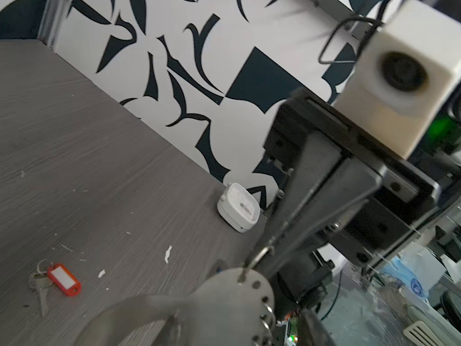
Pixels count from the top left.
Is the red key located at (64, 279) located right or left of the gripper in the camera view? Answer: left
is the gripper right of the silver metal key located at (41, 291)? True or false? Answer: True.
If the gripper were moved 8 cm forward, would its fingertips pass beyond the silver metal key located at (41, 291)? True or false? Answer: False.
